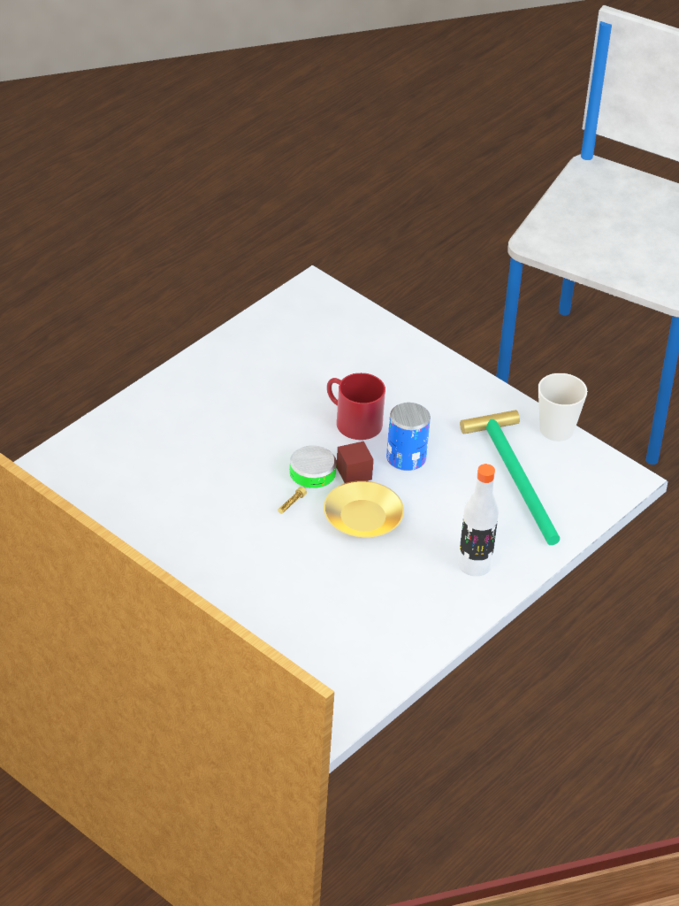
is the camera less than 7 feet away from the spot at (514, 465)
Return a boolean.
false
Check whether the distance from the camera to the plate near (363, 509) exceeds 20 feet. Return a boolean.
false
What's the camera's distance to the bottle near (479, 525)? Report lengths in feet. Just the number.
13.8
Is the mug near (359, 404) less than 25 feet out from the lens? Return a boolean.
true
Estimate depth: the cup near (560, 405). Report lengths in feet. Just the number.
14.7
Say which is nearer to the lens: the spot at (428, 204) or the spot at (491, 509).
spot at (491, 509)
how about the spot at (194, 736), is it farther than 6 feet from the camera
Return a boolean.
true
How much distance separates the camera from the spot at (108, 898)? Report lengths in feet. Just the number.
14.9
